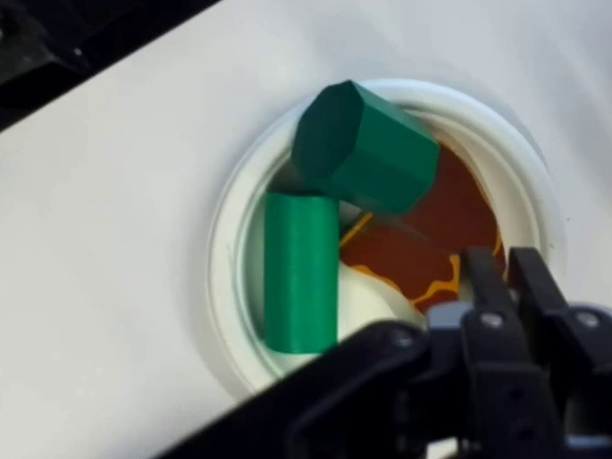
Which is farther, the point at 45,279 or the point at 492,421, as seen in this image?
the point at 45,279

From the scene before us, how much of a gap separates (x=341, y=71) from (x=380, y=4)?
3.3cm

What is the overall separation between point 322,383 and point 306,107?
0.172 meters

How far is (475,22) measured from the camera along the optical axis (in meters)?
0.281

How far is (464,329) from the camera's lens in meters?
0.123

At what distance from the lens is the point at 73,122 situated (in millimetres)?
268

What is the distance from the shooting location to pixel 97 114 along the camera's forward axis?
0.880ft

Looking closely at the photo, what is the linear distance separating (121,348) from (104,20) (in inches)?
34.16

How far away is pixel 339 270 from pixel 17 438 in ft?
0.478

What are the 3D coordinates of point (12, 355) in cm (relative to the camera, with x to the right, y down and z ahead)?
(-11.5, 5.0, 27.6)

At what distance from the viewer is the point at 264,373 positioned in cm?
27.4

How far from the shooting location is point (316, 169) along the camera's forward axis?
0.777 feet

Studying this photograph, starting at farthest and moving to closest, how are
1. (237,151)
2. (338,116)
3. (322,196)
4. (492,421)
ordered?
(237,151) → (322,196) → (338,116) → (492,421)

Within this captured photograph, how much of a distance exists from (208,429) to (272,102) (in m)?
0.194

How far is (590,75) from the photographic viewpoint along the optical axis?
28.9cm

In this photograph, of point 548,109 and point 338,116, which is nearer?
point 338,116

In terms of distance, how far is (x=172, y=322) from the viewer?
0.281 meters

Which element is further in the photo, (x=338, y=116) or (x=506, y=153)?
(x=506, y=153)

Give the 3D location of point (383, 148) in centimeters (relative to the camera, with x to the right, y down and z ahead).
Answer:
(2.8, -2.9, 22.9)

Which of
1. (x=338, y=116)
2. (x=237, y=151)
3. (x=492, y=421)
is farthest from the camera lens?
(x=237, y=151)

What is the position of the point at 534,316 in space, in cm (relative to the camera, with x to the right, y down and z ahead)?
(4.8, 1.8, 13.4)

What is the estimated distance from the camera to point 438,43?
28.0 cm

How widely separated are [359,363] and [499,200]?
0.190 m
